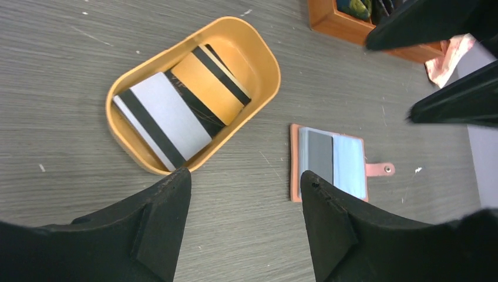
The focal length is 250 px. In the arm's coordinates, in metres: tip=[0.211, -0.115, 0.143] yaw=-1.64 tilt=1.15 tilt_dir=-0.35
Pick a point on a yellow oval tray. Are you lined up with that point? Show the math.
Yellow oval tray: pixel (234, 38)
Spot straight below the gripper: (178, 182)
Error right in the image ~ 0.052 m
Error up in the image ~ 0.172 m
Image right, in the arm's axes = (cos(yaw), sin(yaw)) = (cos(-1.64), sin(-1.64)) = (-0.069, -0.998)
Image up, in the arm's axes = (-sin(yaw), cos(yaw)) = (0.998, -0.069)
Move = error right * image right + error up * image up = 0.052 * (-0.069, -0.998) + 0.172 * (0.998, -0.069) = (0.168, -0.064) m
New position = tip + move = (0.211, -0.115) + (0.168, -0.064) = (0.379, -0.179) m
Distance to move = sqrt(0.168**2 + (-0.064)**2) = 0.180 m
Lined up (within 0.02 m)? 0.180 >= 0.02, so no
